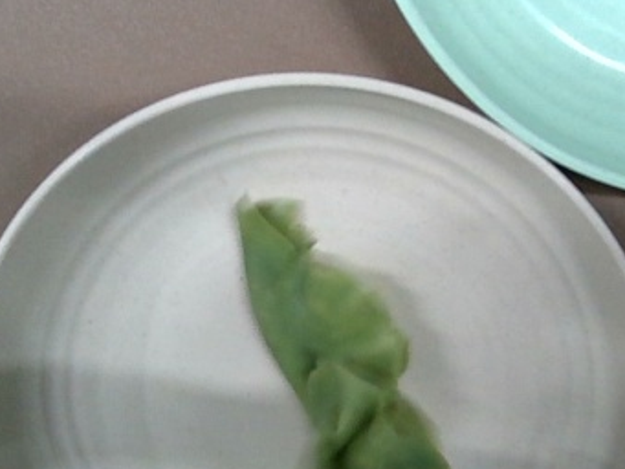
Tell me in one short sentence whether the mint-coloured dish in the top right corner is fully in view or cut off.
It is cut off by the edge of the photo.
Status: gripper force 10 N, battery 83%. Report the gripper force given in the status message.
10 N
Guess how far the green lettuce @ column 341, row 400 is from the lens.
20.5 cm.
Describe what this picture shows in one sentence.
A crumpled green leaf that looks like lettuce is on or just above a whitish plate, with part of a mint-green plate in the top right on a brownish surface.
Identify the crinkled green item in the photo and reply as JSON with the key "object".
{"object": "lettuce leaf"}
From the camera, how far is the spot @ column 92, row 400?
21.8 cm.
